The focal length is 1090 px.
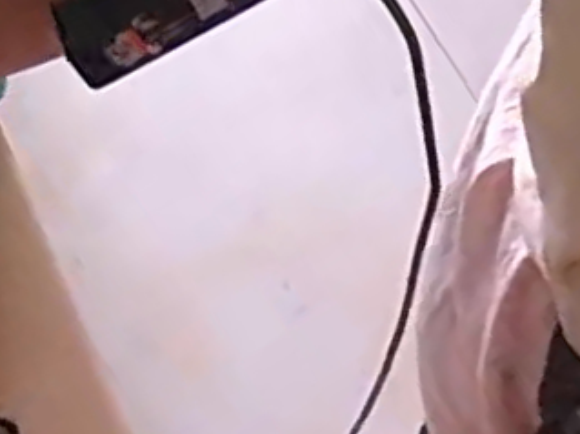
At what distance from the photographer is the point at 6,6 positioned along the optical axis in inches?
17.34

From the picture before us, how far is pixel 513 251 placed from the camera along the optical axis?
1.437 ft

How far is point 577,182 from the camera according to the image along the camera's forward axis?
1.161 feet

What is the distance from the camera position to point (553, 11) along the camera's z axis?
1.127ft

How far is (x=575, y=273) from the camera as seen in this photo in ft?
1.212

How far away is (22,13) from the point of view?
44.5 cm

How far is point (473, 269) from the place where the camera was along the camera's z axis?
494mm

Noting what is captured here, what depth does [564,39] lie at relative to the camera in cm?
34.1
